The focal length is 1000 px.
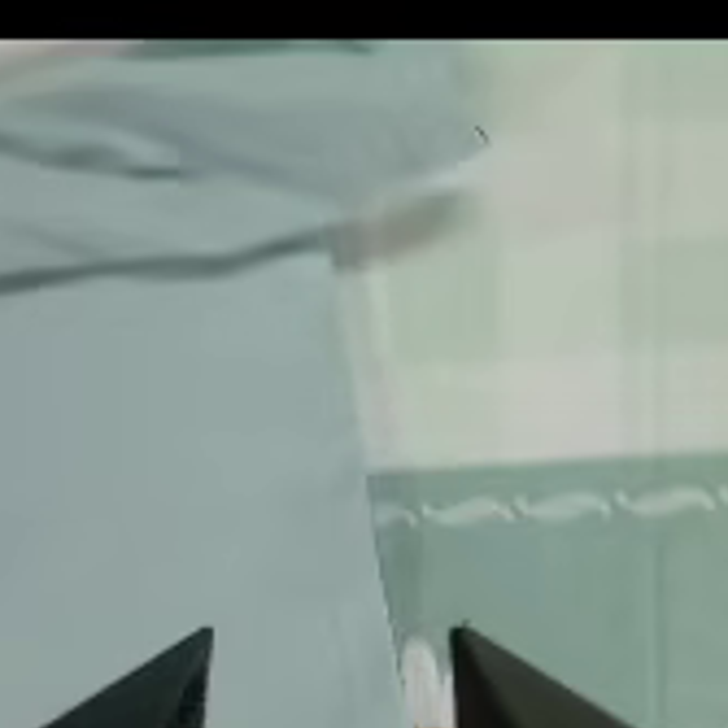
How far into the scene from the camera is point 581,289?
1.161 feet

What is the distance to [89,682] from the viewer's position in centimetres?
41.0

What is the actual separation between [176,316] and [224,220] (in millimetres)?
40

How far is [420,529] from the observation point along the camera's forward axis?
375mm

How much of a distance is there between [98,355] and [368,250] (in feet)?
0.366

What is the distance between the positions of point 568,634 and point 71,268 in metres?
0.233

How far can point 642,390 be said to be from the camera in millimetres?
356

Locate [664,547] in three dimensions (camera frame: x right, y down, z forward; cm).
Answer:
(10.9, 6.7, 36.3)

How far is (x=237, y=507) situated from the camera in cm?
38.4

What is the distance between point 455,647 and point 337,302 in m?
0.198

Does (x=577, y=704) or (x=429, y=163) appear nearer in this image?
(x=577, y=704)

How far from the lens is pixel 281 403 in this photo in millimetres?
374

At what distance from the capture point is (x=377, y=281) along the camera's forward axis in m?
0.362

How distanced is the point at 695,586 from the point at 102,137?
0.272m

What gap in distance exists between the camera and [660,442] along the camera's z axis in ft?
1.175

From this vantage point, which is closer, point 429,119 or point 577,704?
point 577,704

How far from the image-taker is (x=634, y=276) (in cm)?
35.1

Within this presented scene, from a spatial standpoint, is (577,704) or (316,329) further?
(316,329)

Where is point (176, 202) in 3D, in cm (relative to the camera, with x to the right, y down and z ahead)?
(-6.9, -5.9, 37.0)

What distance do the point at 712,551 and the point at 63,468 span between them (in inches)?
9.83

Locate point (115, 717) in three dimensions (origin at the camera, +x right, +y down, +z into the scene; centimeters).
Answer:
(-3.7, 5.2, 14.3)
